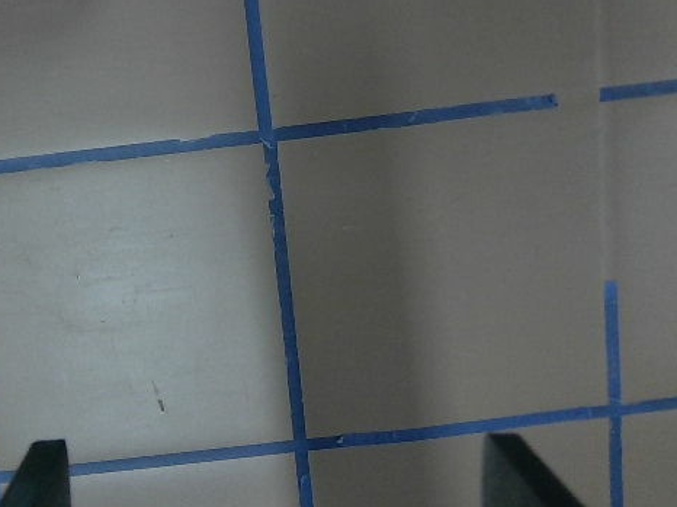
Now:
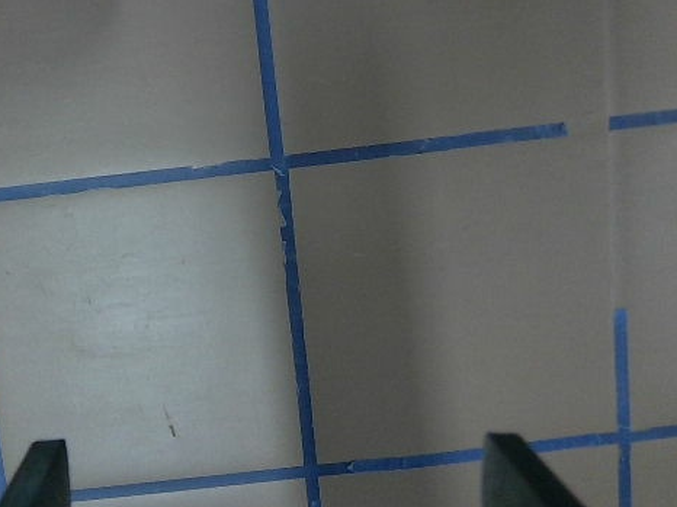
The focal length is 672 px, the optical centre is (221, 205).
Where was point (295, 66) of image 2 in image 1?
[283, 37]
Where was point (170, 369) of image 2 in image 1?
[159, 344]
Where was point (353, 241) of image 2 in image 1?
[342, 214]
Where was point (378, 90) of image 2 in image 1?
[367, 61]
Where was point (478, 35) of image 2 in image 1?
[468, 5]
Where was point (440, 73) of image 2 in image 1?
[430, 44]
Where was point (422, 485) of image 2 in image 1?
[412, 460]
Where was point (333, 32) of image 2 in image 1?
[321, 3]
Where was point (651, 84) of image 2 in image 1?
[642, 55]
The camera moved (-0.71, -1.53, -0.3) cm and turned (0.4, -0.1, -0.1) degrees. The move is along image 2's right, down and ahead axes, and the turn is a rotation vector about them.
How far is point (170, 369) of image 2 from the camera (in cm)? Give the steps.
Same point in image 1: (159, 344)
Lens distortion: small
Without the rotation = (159, 344) rotated by (-0.4, 0.1, 0.1) degrees = (160, 349)
Disparity in y = 349 − 369 = -20 px
Pixels from centre = 349 − 205 = 144 px
Depth = (focal length × move down − pixels from centre × move ahead) / disparity = (672 × (-1.53) − 144 × (-0.3)) / (-20) = (-1028.16 − (-43.2)) / (-20) = -984.96 / (-20) = 49.2 cm
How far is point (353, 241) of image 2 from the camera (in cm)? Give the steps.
Same point in image 1: (342, 214)
Lens distortion: small
Without the rotation = (342, 214) rotated by (-0.4, 0.1, 0.1) degrees = (343, 219)
Disparity in y = 219 − 241 = -22 px
Pixels from centre = 219 − 205 = 14 px
Depth = (focal length × move down − pixels from centre × move ahead) / disparity = (672 × (-1.53) − 14 × (-0.3)) / (-22) = (-1028.16 − (-4.2)) / (-22) = -1023.96 / (-22) = 46.5 cm
